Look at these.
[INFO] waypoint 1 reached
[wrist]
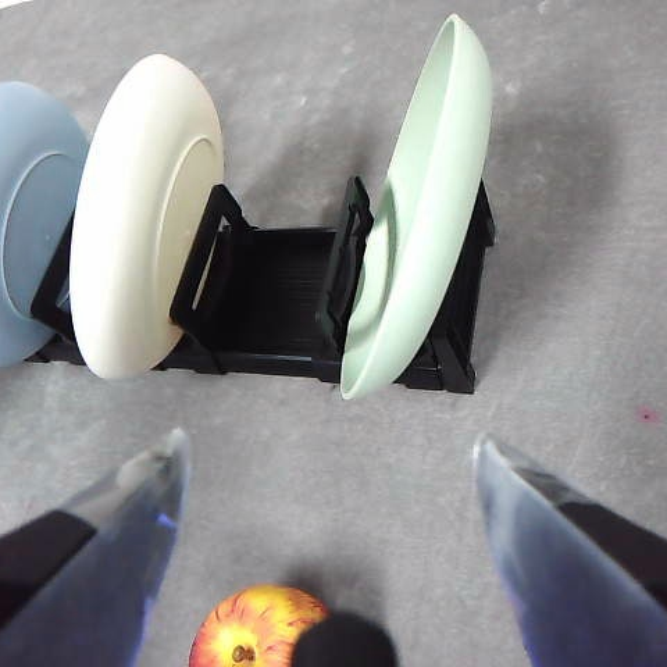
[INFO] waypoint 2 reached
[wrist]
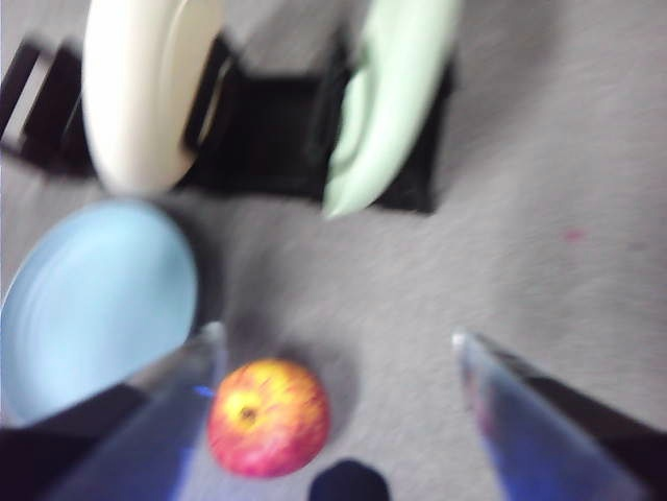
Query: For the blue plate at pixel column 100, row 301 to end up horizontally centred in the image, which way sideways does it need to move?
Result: right
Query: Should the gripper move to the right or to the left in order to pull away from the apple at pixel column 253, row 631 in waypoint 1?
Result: right
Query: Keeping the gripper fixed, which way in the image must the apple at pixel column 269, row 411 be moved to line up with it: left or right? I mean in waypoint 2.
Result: right
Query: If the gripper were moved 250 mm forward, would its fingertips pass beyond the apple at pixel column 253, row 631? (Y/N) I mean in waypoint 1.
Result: Y
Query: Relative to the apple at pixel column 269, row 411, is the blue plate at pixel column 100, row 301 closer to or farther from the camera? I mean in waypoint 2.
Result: farther
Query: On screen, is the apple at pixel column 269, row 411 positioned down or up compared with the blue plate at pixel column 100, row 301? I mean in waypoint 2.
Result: down
